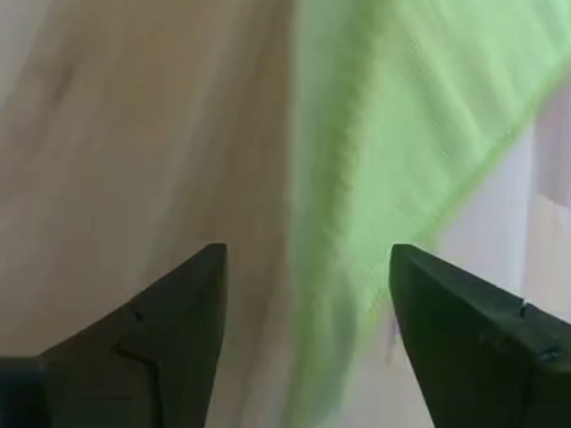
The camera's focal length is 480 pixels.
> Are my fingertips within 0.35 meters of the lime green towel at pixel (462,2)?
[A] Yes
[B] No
A
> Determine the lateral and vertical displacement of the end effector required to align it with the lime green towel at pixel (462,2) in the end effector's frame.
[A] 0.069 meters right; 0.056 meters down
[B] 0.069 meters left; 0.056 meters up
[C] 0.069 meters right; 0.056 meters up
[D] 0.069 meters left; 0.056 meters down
C
